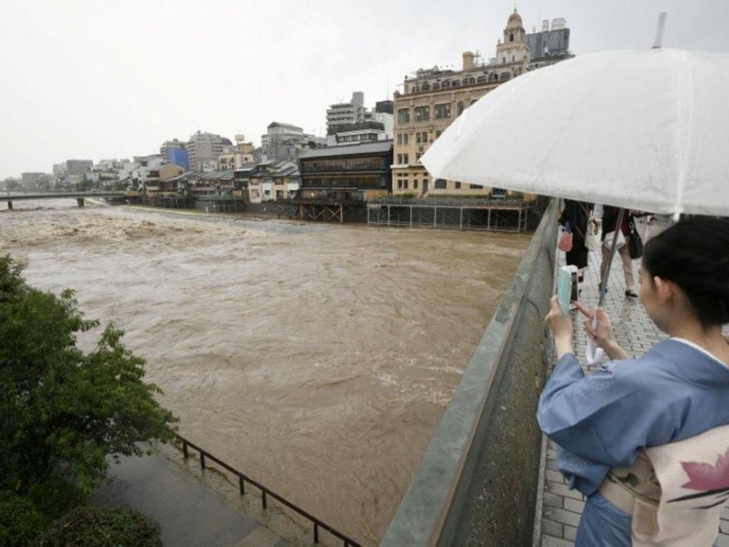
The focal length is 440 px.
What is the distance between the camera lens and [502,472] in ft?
7.31

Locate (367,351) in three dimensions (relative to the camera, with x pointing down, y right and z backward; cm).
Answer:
(226, 7, -1274)

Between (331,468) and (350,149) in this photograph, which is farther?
(350,149)

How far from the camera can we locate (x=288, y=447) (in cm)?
867

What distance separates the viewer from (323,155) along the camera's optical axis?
159ft

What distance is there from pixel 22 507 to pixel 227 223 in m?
46.2

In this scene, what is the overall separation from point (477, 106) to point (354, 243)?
30548 millimetres

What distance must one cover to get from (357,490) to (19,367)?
18.9 feet

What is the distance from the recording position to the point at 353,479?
7.82 meters

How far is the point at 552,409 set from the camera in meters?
1.54

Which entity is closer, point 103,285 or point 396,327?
point 396,327

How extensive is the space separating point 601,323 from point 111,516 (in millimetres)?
6302

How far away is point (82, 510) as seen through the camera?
18.7 ft

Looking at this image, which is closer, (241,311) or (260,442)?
(260,442)

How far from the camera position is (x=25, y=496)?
605cm

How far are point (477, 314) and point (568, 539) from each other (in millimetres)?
12416

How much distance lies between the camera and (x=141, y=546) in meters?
5.36

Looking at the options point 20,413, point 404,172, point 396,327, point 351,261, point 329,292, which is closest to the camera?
point 20,413

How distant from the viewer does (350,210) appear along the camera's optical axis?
45.4 meters

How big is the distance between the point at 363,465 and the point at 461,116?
22.9ft

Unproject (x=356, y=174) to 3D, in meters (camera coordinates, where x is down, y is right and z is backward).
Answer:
(-10.65, -0.91, -47.08)

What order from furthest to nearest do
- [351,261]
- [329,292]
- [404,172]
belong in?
[404,172]
[351,261]
[329,292]

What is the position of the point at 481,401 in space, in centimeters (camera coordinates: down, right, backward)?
(65, 60, -225)
